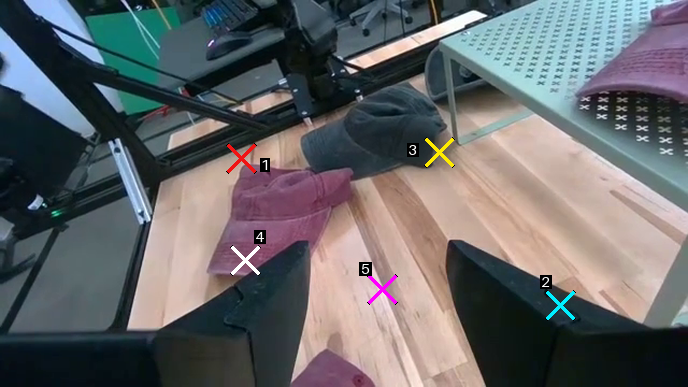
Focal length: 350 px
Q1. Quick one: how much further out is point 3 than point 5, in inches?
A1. about 5.0 inches

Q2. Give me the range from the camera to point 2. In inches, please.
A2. about 2.5 inches

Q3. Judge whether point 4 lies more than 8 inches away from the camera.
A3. yes

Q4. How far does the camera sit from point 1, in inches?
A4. about 25.4 inches

